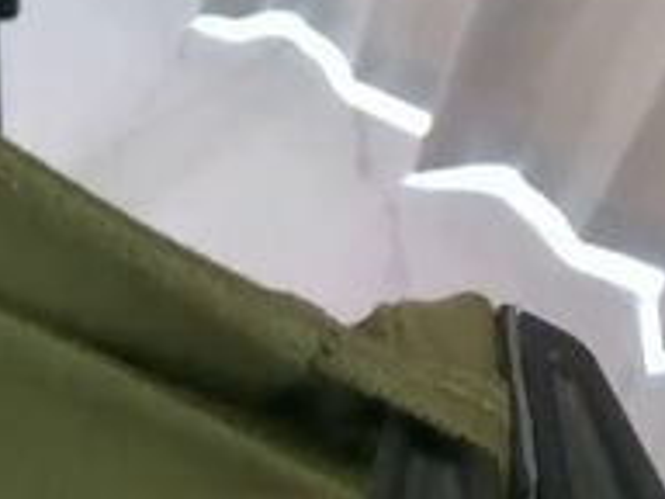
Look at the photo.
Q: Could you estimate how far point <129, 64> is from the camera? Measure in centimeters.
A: I'd say 164.9 cm.
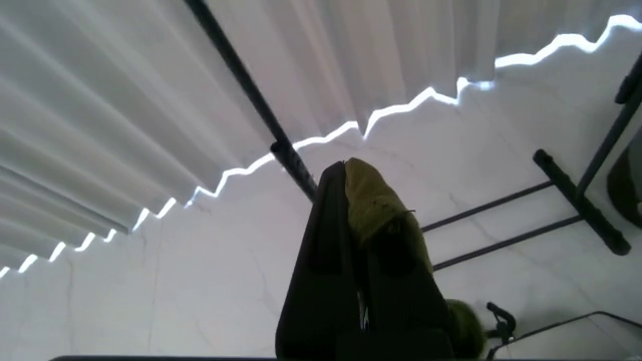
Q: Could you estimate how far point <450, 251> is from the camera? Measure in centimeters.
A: I'd say 110.4 cm.
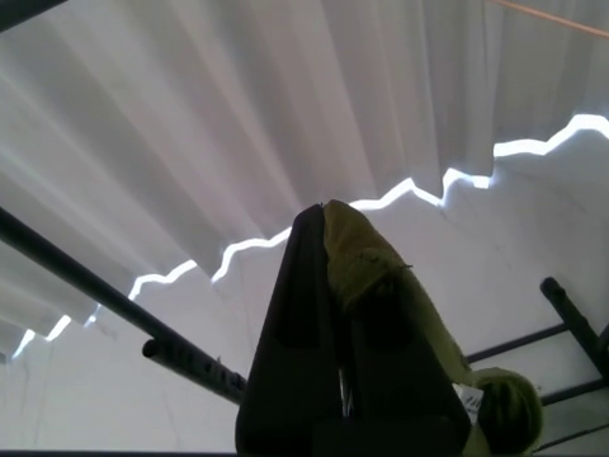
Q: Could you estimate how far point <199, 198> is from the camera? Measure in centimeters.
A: I'd say 126.4 cm.
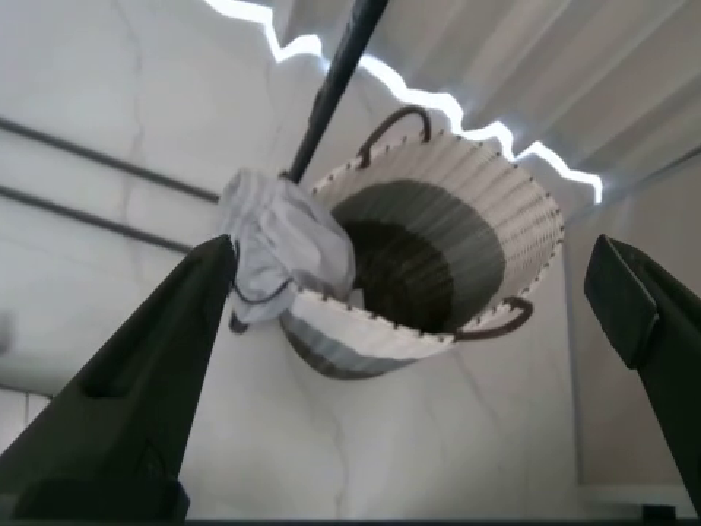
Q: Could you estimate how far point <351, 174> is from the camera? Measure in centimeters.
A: I'd say 72.0 cm.
